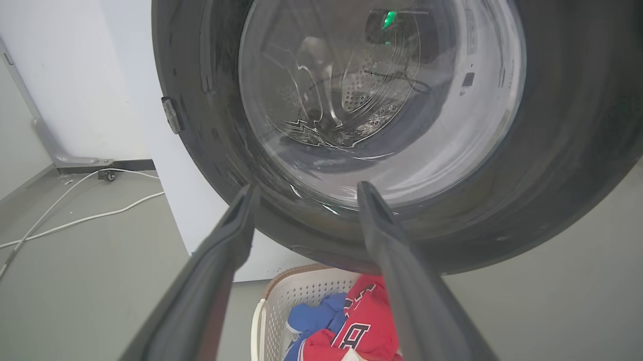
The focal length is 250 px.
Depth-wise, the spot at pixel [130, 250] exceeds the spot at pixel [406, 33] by 0.331 meters.
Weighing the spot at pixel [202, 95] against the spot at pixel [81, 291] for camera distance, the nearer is the spot at pixel [202, 95].
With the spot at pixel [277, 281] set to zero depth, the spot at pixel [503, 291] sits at 0.152 meters.
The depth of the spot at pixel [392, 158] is 0.444 meters.
